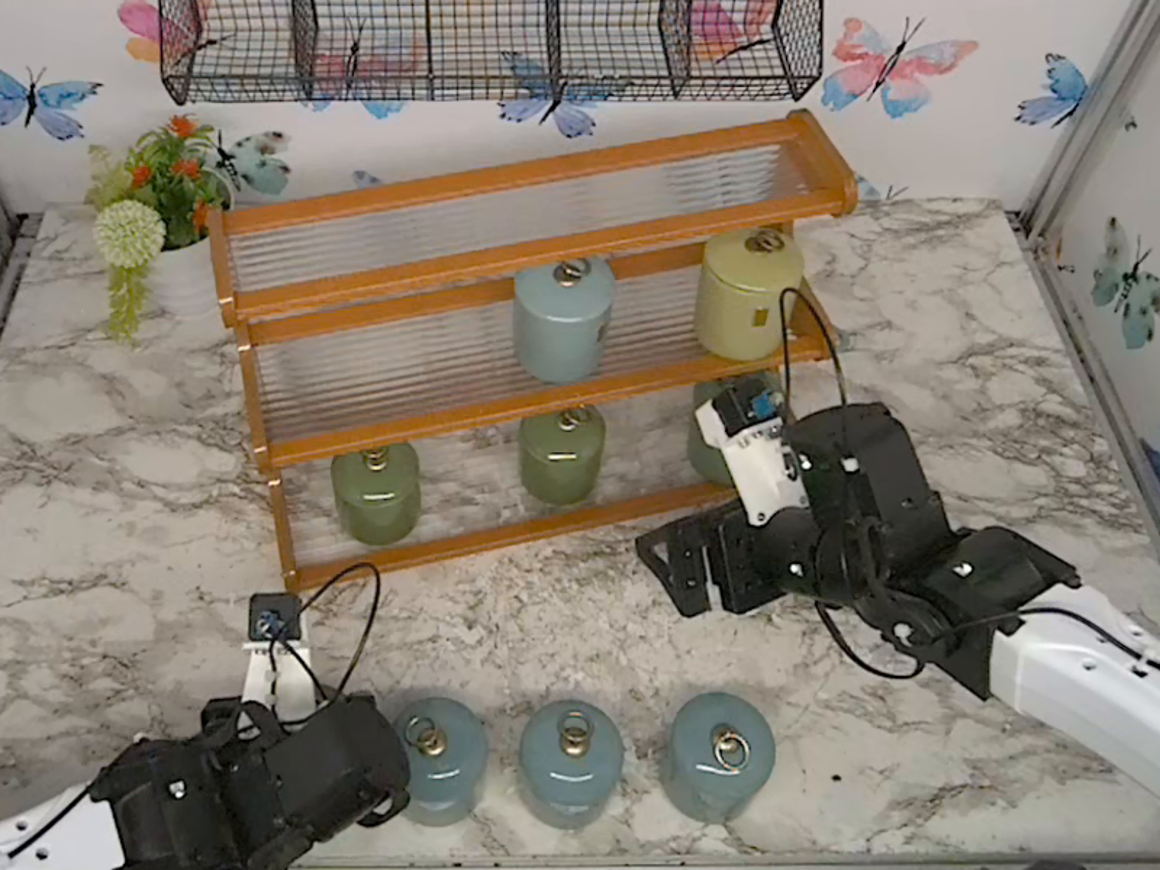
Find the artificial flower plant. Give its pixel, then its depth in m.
(158, 189), 1.053 m
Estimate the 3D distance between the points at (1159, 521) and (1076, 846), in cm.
36.8
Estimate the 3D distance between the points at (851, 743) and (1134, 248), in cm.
60.2
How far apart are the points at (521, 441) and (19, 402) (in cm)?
51.1
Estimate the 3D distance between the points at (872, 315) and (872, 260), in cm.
8.1
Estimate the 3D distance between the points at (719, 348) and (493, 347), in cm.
19.0
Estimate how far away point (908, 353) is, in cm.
112.2
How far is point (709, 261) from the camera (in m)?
0.884
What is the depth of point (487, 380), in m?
0.928
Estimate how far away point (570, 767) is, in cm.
78.4
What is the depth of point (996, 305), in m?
1.160
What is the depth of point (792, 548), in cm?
70.0
